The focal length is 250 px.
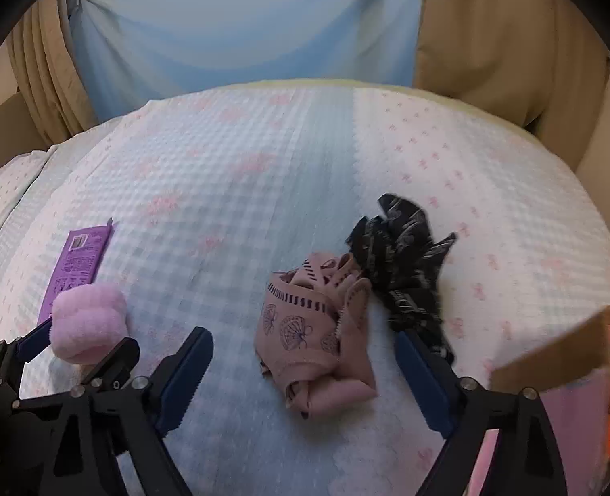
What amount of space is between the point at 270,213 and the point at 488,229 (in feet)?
0.659

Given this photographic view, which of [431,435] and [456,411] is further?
[431,435]

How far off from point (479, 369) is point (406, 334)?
8.3cm

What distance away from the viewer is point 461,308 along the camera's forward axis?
0.475 feet

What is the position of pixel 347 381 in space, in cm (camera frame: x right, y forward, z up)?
(2.1, 10.8, -6.5)

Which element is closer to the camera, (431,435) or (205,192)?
(431,435)

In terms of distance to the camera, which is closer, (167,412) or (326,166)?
(167,412)

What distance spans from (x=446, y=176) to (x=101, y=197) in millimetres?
425

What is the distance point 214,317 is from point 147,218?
0.457 feet

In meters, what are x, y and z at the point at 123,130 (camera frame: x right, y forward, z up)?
(-0.401, 0.397, 0.269)

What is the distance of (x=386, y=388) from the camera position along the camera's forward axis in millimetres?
120

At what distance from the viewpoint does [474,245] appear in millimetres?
176

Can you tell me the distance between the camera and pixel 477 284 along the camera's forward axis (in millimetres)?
155

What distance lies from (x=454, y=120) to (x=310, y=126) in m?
0.251

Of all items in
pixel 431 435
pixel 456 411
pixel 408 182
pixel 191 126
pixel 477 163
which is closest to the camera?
pixel 456 411

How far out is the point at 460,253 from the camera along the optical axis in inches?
6.77

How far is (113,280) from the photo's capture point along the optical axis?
17.0cm

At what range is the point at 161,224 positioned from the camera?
205 millimetres

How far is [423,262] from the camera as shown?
0.439 ft

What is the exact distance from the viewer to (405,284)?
0.129 m

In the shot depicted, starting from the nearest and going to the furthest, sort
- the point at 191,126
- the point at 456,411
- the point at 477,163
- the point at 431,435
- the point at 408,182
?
the point at 456,411
the point at 431,435
the point at 408,182
the point at 477,163
the point at 191,126

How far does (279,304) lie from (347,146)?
0.210 meters

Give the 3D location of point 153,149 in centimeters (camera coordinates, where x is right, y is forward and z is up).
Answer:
(-22.7, 30.4, 15.2)
